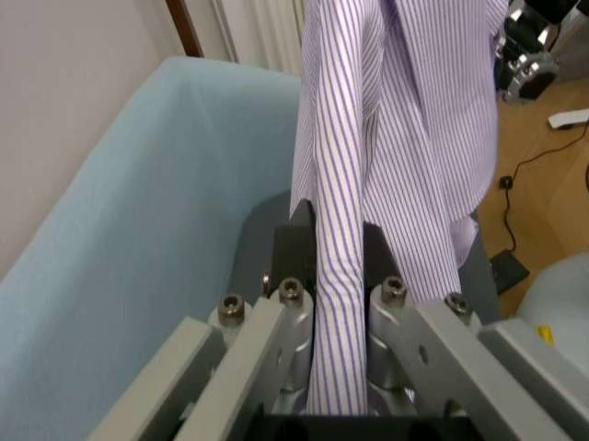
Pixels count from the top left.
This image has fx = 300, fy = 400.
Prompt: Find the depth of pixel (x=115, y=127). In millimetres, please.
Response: 588

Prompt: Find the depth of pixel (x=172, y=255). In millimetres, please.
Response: 615

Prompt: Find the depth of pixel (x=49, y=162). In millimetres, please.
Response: 487

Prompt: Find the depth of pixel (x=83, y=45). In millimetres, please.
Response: 553

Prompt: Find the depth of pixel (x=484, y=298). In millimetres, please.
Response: 592

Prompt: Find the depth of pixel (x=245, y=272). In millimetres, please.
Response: 810

